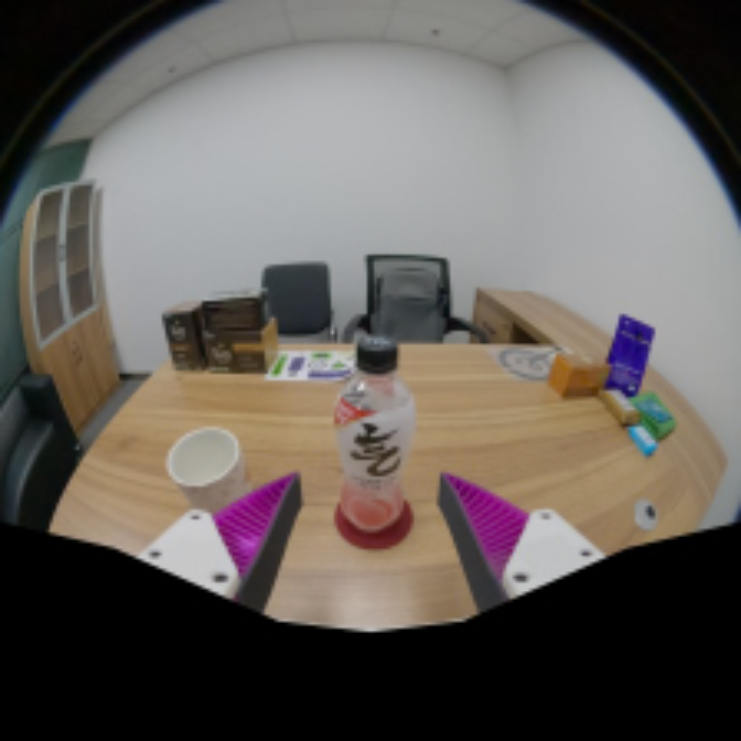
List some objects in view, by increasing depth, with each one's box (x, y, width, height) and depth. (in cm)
- pink beverage bottle: [334, 334, 83, 199], 20.3 cm
- red round coaster: [334, 500, 80, 49], 27.1 cm
- white cup: [165, 427, 86, 86], 30.3 cm
- orange box: [549, 354, 60, 43], 49.0 cm
- dark brown box: [202, 288, 66, 46], 52.5 cm
- dark brown box: [162, 301, 43, 69], 53.7 cm
- dark brown box: [202, 318, 76, 56], 56.3 cm
- white paper sheet: [265, 351, 89, 29], 62.8 cm
- wooden cabinet: [473, 288, 79, 56], 119.1 cm
- black mesh office chair: [344, 255, 146, 89], 127.9 cm
- black mesh office chair: [261, 261, 76, 83], 144.7 cm

